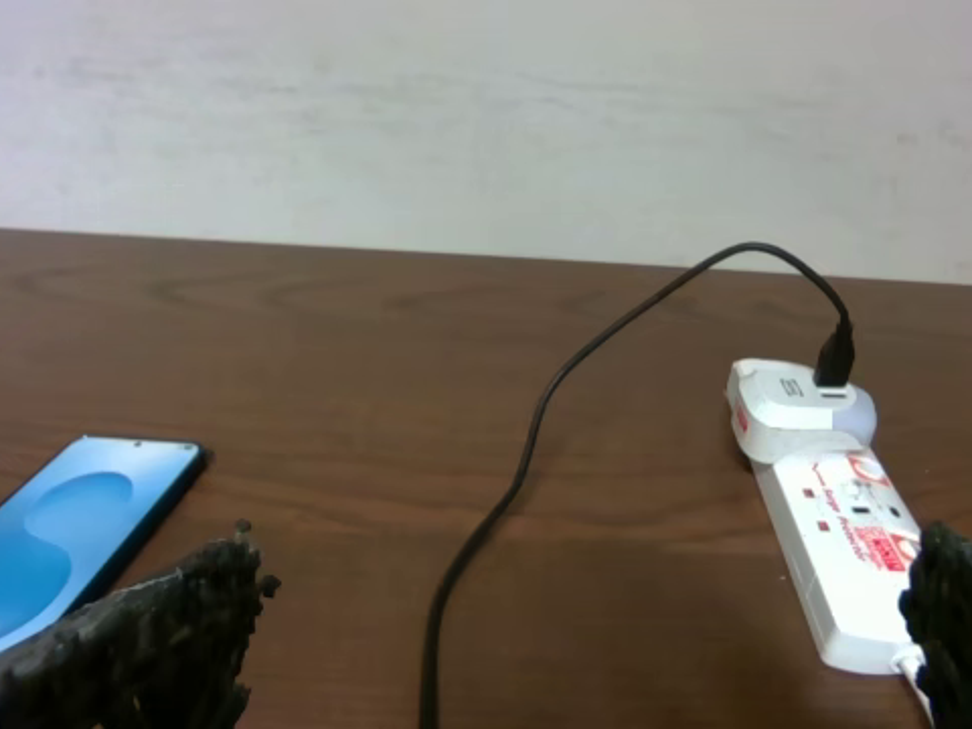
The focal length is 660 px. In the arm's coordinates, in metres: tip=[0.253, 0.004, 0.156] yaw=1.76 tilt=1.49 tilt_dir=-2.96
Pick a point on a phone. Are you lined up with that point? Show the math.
Phone: at (35, 563)
Where the gripper would land, going straight down: below the picture
Gap right in the picture ~ -0.225 m
Gap up in the picture ~ 0.135 m
Picture right, in the arm's axes = (cos(yaw), sin(yaw)) = (cos(1.76), sin(1.76)) = (-0.188, 0.982)
Picture up, in the arm's axes = (-sin(yaw), cos(yaw)) = (-0.982, -0.188)
Move = gap right * picture right + gap up * picture up = -0.225 * (-0.188, 0.982) + 0.135 * (-0.982, -0.188) = (-0.090, -0.246) m
New position = tip + move = (0.253, 0.004) + (-0.090, -0.246) = (0.163, -0.242) m
Distance to move = sqrt((-0.090)**2 + (-0.246)**2) = 0.262 m
Lined up (within 0.02 m)? 0.262 >= 0.02, so no
